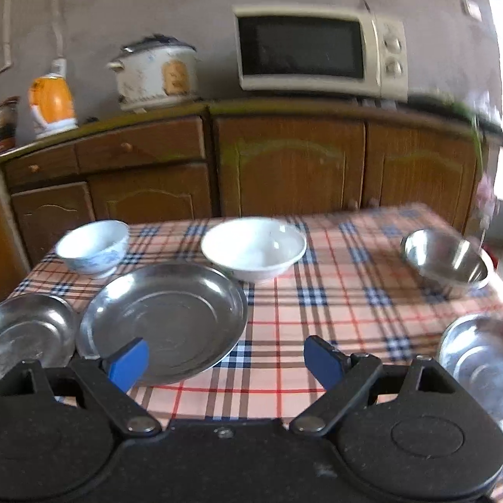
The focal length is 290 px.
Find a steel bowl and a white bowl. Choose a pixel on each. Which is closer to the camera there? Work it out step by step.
Steel bowl: at (450, 264), depth ≈ 39.0 cm
White bowl: at (253, 248), depth ≈ 46.9 cm
Comparison: 39.0 < 46.9
Closer: steel bowl
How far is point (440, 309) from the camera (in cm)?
33.2
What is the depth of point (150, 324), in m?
0.363
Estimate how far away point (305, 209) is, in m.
0.725
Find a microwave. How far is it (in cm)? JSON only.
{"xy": [289, 48], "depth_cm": 56.6}
